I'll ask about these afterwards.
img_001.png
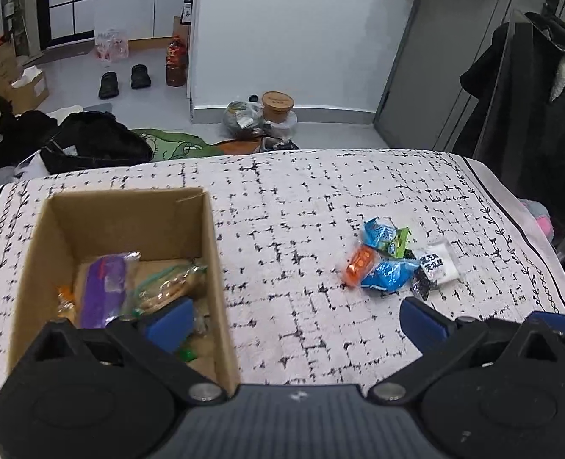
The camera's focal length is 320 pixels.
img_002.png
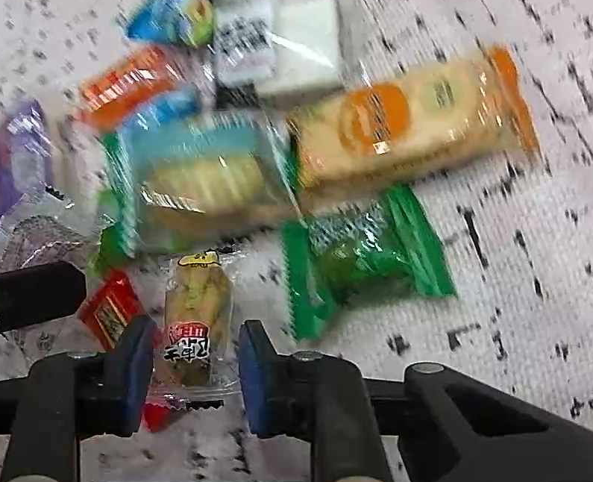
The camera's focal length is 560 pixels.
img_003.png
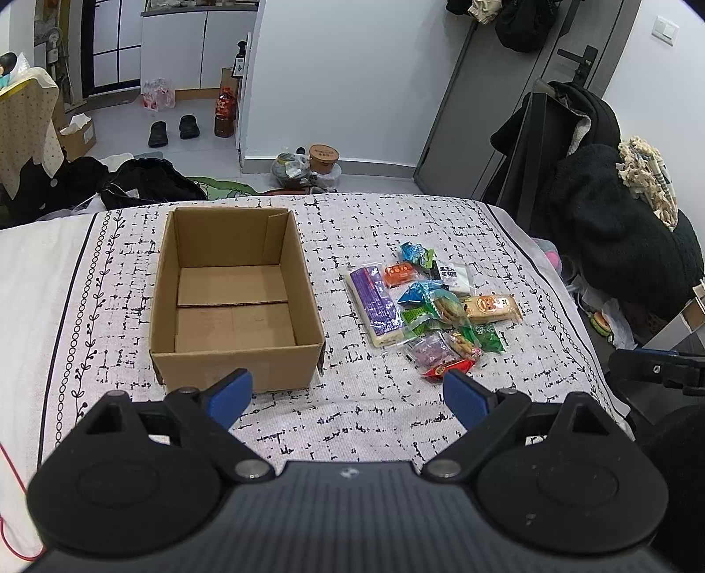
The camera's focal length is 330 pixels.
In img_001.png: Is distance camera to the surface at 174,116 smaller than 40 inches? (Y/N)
N

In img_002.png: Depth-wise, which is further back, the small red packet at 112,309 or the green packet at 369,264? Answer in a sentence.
My answer is the small red packet.

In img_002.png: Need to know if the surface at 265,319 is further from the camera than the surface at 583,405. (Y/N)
Y

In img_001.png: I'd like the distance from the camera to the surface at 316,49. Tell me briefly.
Maybe 47.1 inches.

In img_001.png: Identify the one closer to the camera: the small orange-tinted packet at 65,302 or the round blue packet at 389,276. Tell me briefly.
the small orange-tinted packet

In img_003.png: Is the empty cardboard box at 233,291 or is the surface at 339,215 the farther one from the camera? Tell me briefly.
the surface at 339,215

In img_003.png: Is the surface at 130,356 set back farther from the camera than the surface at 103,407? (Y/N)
Y

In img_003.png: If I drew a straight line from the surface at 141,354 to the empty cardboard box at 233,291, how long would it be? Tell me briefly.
Close to 5.7 inches.

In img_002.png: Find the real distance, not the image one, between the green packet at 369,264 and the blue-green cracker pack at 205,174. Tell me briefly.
About 2.8 inches, straight-line.

